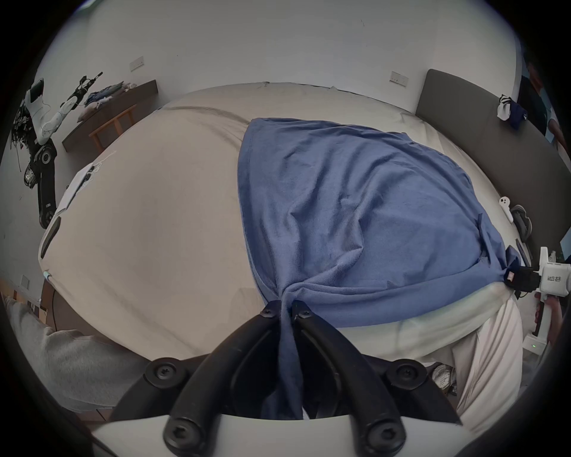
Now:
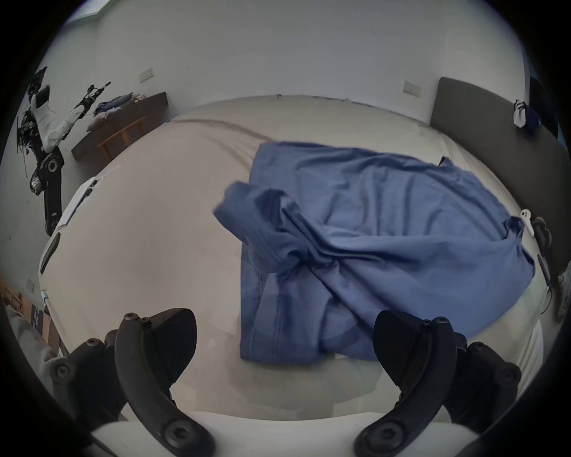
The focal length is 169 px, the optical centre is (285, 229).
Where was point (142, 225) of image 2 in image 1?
[149, 194]
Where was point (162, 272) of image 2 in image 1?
[169, 224]
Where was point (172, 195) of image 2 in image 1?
[173, 170]
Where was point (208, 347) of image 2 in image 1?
[205, 270]
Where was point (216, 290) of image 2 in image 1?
[212, 230]
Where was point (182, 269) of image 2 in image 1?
[186, 220]
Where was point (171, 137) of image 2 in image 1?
[165, 123]
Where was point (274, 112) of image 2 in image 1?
[260, 99]
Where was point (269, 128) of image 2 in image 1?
[255, 115]
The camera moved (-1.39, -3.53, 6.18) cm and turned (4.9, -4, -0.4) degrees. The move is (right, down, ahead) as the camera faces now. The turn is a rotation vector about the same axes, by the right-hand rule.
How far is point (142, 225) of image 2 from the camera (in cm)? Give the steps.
Match in image 1: (149, 194)
Lens distortion: too large to triangulate
Estimated depth ≈ 18.5 cm
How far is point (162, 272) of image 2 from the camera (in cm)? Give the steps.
Match in image 1: (169, 224)
Lens distortion: too large to triangulate
Estimated depth ≈ 14.2 cm
